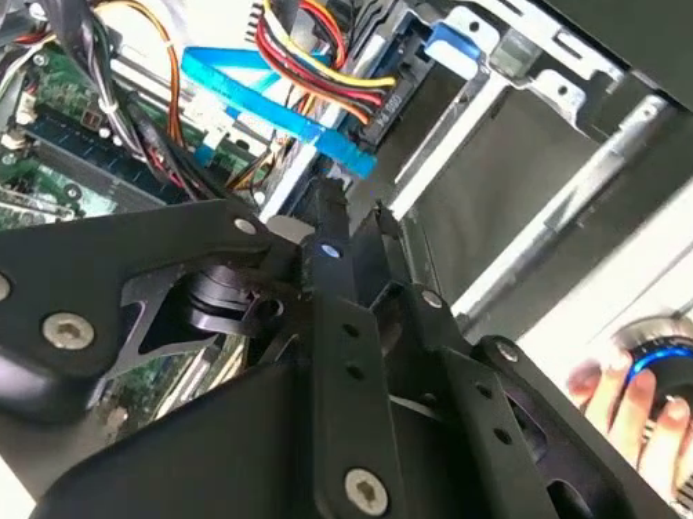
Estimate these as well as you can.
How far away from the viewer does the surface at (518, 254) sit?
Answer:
19.8 centimetres
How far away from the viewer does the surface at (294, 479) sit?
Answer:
6.6 centimetres
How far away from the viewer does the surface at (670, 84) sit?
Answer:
16.1 centimetres
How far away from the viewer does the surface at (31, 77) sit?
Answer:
30.5 centimetres
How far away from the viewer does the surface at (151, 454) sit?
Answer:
6.1 centimetres
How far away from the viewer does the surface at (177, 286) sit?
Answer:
10.2 centimetres
